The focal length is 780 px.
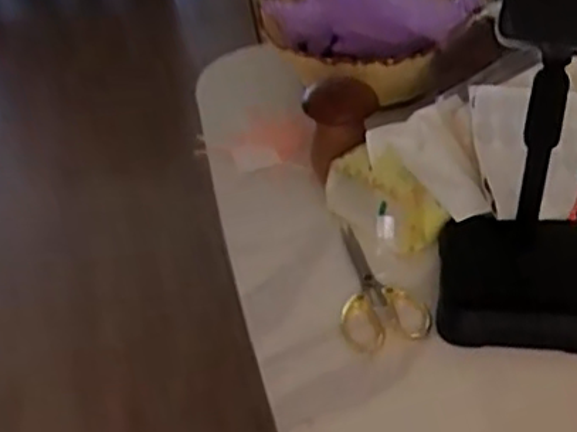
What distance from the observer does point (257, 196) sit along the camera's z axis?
2.304 ft

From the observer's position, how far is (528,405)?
0.510 metres

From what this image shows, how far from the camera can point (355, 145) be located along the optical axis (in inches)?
25.27

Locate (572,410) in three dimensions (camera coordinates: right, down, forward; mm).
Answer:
(193, 132, 505)

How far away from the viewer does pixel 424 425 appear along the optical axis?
1.678 ft

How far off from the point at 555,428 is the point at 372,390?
0.422 feet

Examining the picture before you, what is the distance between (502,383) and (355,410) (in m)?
0.104

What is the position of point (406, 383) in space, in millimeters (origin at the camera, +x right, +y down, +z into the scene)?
(80, 113, 514)

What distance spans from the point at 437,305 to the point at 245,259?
17.0cm

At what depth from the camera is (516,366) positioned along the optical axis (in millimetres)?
521

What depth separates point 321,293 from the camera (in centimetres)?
58.7

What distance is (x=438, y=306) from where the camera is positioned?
0.542 meters

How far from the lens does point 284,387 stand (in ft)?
1.725

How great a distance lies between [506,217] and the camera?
0.581m

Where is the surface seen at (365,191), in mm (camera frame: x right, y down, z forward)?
(62, -17, 616)

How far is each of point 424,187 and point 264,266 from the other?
141 millimetres
